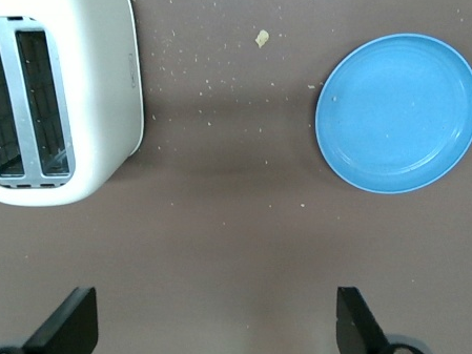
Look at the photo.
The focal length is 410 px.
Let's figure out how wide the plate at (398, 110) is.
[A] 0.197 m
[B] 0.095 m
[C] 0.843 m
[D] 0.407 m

A

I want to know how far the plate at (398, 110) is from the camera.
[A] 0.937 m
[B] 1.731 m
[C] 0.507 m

C

